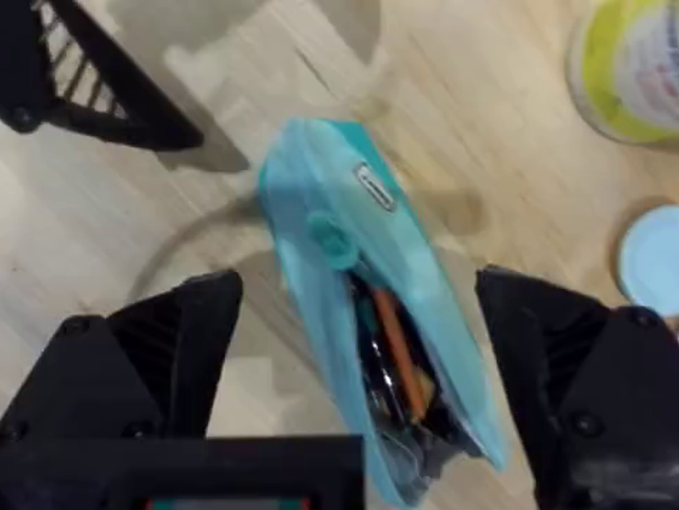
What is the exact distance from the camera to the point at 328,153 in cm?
28.7

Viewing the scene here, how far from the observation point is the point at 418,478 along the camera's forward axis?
313mm

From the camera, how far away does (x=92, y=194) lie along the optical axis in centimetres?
32.5

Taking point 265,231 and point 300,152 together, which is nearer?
point 300,152

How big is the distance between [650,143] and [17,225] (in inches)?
16.99

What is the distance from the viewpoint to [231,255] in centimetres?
34.1

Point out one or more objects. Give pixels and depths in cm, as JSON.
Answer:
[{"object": "bag", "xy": [378, 326], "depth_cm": 32.0}]

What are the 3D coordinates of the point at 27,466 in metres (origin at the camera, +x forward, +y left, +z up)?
(0.101, 0.060, -0.040)

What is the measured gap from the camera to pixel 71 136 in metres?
0.32

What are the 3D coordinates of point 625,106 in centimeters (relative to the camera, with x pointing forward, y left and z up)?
(31.5, -17.8, 9.2)

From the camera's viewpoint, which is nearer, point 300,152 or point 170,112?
point 170,112

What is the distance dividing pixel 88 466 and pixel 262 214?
9.75 inches

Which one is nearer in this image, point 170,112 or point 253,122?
point 170,112

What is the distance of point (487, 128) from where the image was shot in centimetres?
35.4

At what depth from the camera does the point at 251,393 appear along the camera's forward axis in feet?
1.16

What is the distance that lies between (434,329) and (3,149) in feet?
0.90

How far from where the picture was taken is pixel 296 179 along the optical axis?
278 mm

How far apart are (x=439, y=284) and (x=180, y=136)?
0.17m
